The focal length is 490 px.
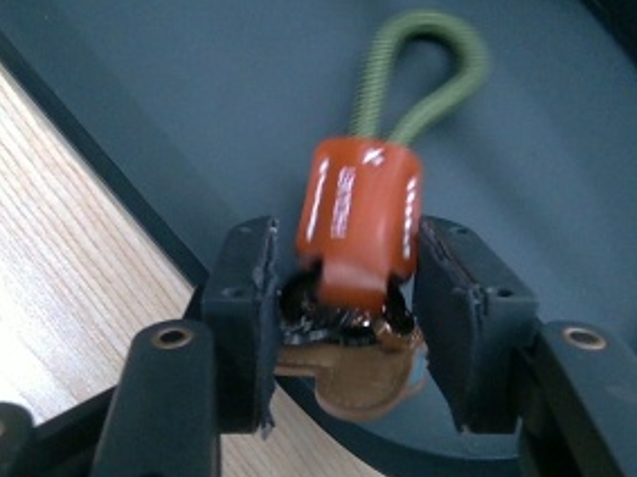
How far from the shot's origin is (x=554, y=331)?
2.84 inches

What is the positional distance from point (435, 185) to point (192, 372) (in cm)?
10.9

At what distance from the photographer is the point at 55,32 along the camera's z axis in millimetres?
147

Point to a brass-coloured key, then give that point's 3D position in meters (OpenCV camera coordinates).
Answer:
(359, 370), at (0.008, 0.026, 0.097)

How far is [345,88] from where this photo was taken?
0.15 m

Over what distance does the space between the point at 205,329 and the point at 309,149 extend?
0.09 meters

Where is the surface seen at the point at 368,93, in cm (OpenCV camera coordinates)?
(1.5, -4.4, 14.9)

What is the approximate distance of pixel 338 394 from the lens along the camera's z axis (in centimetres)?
9.8

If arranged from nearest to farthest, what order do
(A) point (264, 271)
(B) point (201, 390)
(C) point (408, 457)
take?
(B) point (201, 390) → (A) point (264, 271) → (C) point (408, 457)

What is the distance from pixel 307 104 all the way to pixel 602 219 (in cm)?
9.9

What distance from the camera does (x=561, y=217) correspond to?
0.15m

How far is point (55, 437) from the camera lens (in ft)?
0.20

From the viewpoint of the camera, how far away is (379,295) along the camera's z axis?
0.09 meters

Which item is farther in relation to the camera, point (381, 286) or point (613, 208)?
point (613, 208)

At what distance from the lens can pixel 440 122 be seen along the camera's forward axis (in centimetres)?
15.3

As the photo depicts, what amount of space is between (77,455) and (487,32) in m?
0.16

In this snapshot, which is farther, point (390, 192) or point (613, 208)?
point (613, 208)

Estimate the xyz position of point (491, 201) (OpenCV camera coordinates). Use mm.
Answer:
(53, -12, 153)

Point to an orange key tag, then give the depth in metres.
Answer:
(359, 212), 0.093 metres
